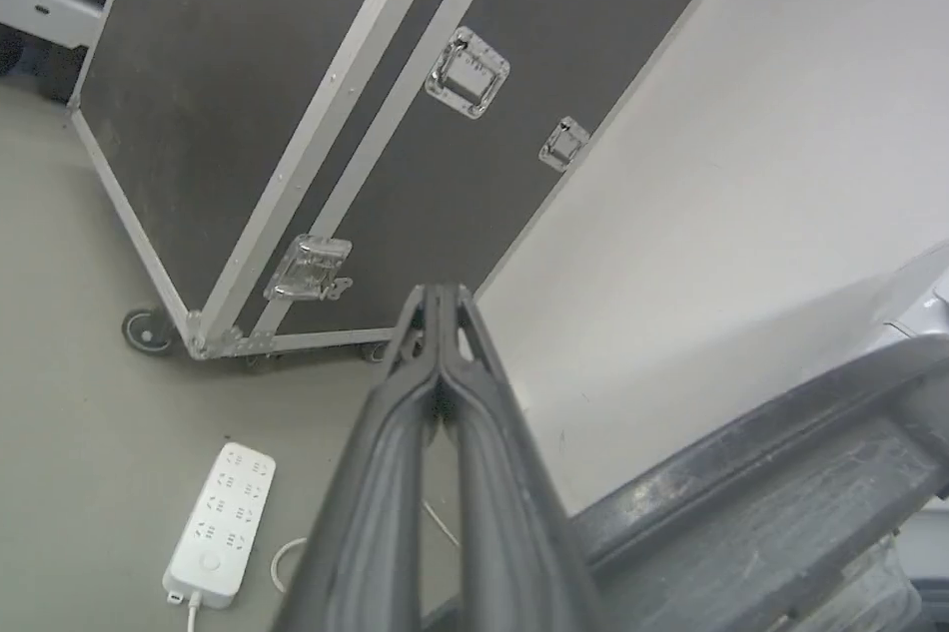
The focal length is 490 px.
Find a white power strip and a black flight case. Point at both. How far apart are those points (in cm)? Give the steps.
White power strip: pixel (221, 524), depth ≈ 69.4 cm
Black flight case: pixel (310, 90), depth ≈ 63.6 cm
Gap in the image plane ≈ 62.1 cm
Depth gap = 69.4 − 63.6 = 5.8 cm
Straight-line distance = √(gap in the image plane² + depth gap²) = √(62.1² + 5.8²) = 62.4 cm
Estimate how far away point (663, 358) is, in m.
1.03
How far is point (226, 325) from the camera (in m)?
0.76
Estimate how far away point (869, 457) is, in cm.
14.1
